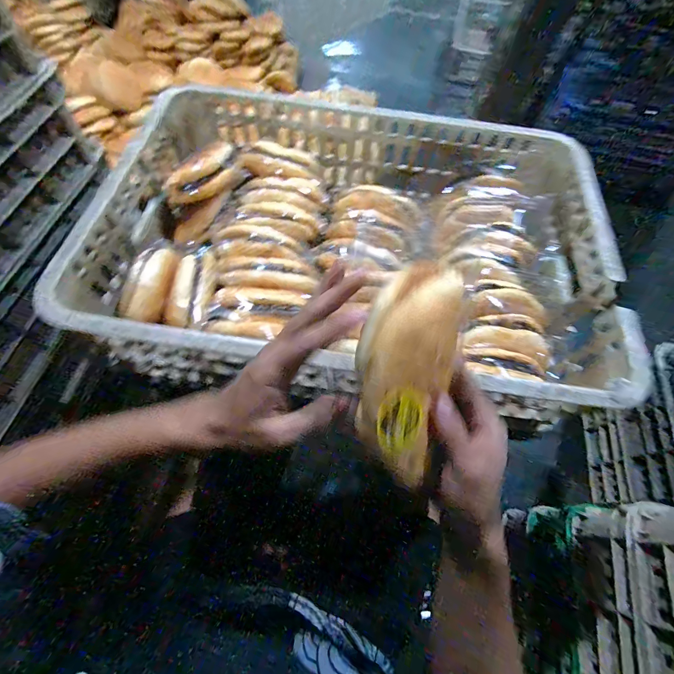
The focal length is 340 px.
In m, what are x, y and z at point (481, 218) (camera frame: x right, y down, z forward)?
(0.219, -0.177, 0.517)

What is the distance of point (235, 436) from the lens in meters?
0.22

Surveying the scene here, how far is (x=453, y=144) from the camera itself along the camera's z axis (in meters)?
0.53

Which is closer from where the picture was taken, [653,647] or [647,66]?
[647,66]

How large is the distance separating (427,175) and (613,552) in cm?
67.2

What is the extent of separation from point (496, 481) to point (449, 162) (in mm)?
502

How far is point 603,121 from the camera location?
16.86 inches

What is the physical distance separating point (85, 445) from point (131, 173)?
0.33m

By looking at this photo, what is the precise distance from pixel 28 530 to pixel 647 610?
0.72 m

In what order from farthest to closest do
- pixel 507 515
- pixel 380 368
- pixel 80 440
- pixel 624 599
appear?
pixel 507 515, pixel 624 599, pixel 80 440, pixel 380 368

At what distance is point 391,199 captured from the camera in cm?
49.7

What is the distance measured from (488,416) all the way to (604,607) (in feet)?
1.78

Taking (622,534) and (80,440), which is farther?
(622,534)

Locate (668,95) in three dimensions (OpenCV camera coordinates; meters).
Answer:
(0.358, -0.260, 0.377)

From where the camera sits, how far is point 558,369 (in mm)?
436

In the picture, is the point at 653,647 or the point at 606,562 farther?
the point at 606,562

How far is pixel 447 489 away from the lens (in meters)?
0.23

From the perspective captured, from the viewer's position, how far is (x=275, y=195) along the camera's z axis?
19.23 inches

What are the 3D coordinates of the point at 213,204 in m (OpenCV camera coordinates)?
(-0.185, -0.197, 0.513)

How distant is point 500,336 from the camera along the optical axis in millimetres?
417

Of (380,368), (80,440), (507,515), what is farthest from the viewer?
(507,515)

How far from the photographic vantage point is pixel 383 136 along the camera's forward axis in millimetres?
541

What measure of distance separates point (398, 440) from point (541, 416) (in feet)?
0.85
